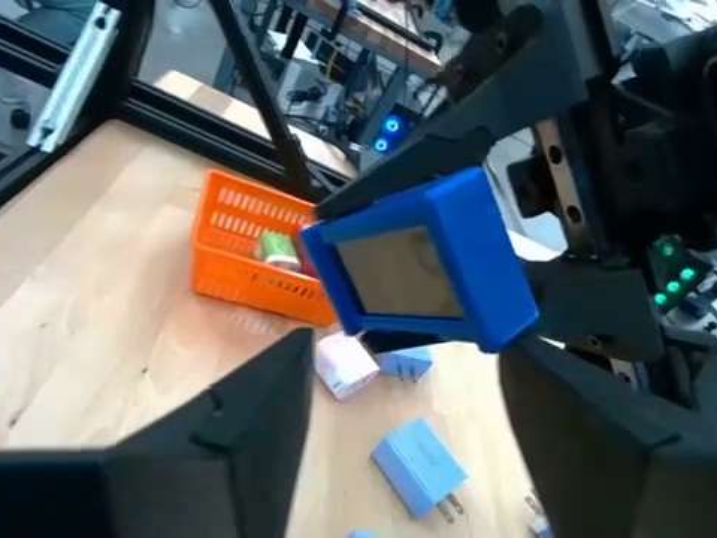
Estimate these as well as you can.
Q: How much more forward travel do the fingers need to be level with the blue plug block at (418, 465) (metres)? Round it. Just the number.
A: 0.17
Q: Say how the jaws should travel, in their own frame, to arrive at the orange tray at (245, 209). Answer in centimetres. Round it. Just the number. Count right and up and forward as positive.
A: -12, -6, 35
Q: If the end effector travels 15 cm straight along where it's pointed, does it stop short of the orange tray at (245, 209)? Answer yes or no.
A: yes
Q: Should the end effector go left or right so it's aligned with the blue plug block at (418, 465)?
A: right
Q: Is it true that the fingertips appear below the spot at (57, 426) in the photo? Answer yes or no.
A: no
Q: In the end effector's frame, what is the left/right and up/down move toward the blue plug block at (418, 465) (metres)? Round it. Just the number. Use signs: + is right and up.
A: 0.03, -0.20
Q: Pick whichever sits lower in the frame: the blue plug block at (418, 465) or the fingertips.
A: the blue plug block at (418, 465)
